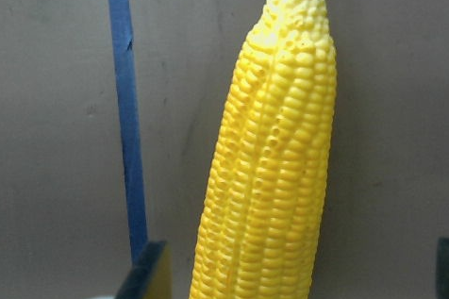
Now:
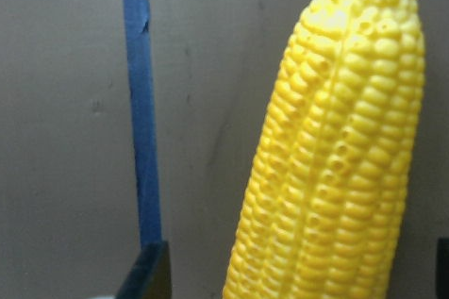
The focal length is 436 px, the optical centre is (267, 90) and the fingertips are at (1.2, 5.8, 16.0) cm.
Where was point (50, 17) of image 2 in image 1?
[51, 39]
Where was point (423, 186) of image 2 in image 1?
[345, 160]
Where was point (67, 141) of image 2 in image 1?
[66, 139]
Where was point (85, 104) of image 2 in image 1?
[81, 108]
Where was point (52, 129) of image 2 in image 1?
[53, 130]
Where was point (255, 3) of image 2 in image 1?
[215, 25]
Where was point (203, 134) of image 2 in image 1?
[177, 128]
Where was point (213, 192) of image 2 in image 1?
[186, 175]
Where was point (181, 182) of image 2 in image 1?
[160, 168]
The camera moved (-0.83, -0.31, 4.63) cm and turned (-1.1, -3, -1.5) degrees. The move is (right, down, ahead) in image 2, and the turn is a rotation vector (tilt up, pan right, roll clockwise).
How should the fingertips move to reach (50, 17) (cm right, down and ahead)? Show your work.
Match in image 1: (51, 39)
Lens distortion: small
Without the rotation = (51, 39) rotated by (1.1, 3, 1.5) degrees = (80, 27)
Parallax in x = 80 - 50 = 30 px
Pixels from centre = 80 - 267 = -187 px
Depth = (focal length * move right - pixels from centre * move ahead) / parallax = (436 * (-0.83) - (-187) * 4.63) / 30 = (-361.88 - (-865.81)) / 30 = 503.93 / 30 = 16.8 cm
Right of the camera = (x - centre x) * depth / focal length = (50 - 267) * 16.8 / 436 = -8.4 cm
Down from the camera = (y - centre y) * depth / focal length = (17 - 90) * 16.8 / 436 = -2.8 cm
From the fingertips = (right, down, depth) - fingertips = (-8.4, -2.8, 16.8) - (1.2, 5.8, 16.0) = (-9.6, -8.6, 0.8) cm
Between the fingers? no
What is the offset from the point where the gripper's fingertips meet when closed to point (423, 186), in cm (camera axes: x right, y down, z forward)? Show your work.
Match in image 1: (345, 160)
Lens distortion: small
Without the rotation = (345, 160) rotated by (1.1, 3, 1.5) degrees = (367, 154)
Parallax in x = 367 - 423 = -56 px
Pixels from centre = 367 - 267 = 100 px
Depth = (focal length * move right - pixels from centre * move ahead) / parallax = (436 * (-0.83) - 100 * 4.63) / (-56) = (-361.88 - 463) / (-56) = -824.88 / (-56) = 14.7 cm
Right of the camera = (x - centre x) * depth / focal length = (423 - 267) * 14.7 / 436 = 5.3 cm
Down from the camera = (y - centre y) * depth / focal length = (186 - 90) * 14.7 / 436 = 3.2 cm
From the fingertips = (right, down, depth) - fingertips = (5.3, 3.2, 14.7) - (1.2, 5.8, 16.0) = (4.1, -2.6, -1.3) cm
Between the fingers? no
